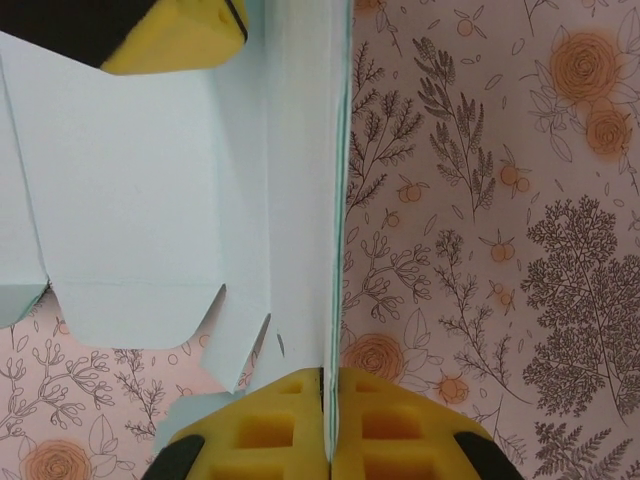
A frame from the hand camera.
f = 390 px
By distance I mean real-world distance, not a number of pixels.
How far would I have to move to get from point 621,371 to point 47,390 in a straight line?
36.3 centimeters
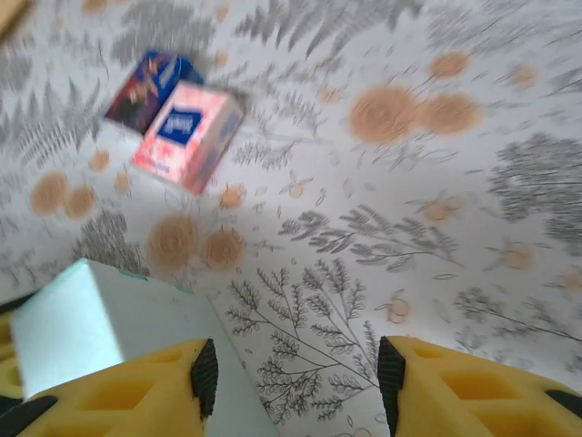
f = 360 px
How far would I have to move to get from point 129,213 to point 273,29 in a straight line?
19.3 centimeters
